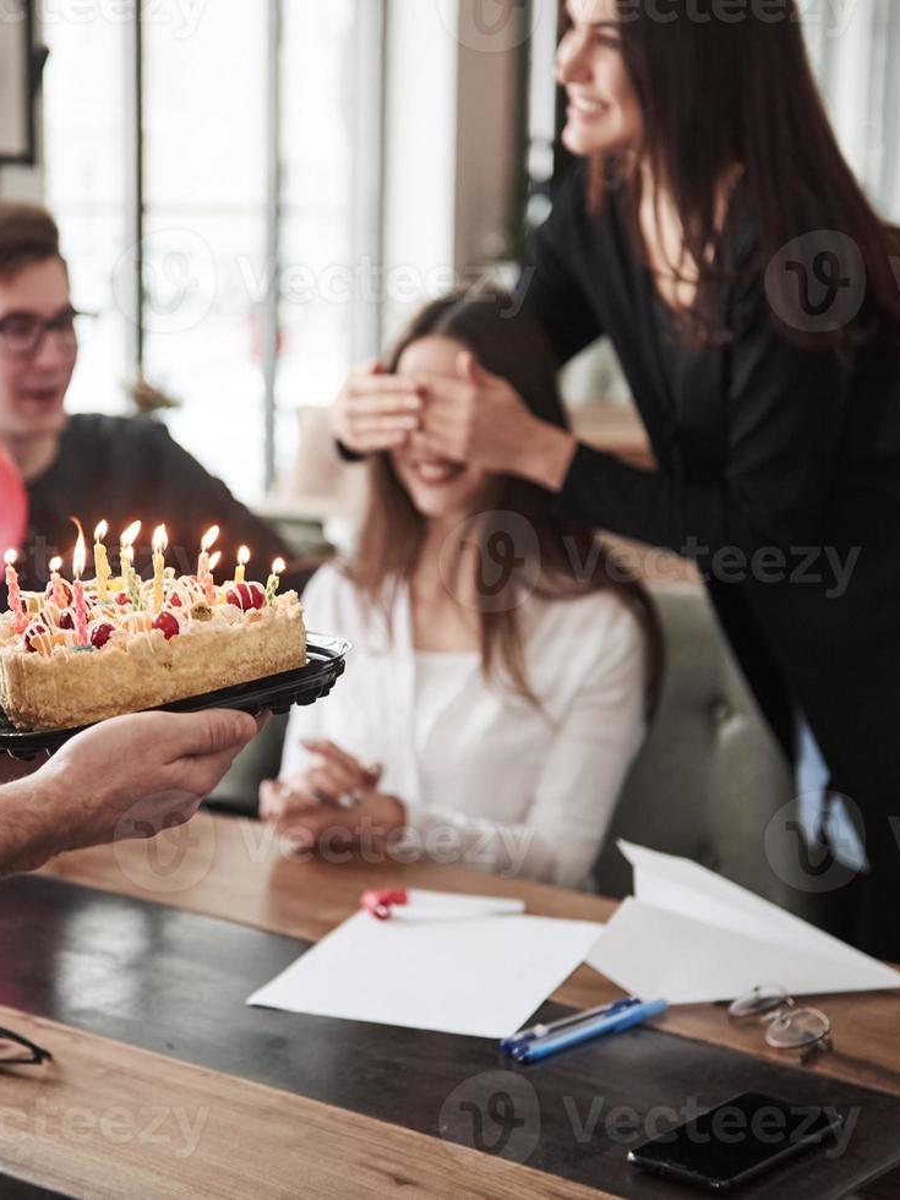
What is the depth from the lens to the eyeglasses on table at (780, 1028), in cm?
141.4
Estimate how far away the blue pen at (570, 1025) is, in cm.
141.0
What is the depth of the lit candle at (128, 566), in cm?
141.9
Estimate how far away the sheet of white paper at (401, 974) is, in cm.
155.6
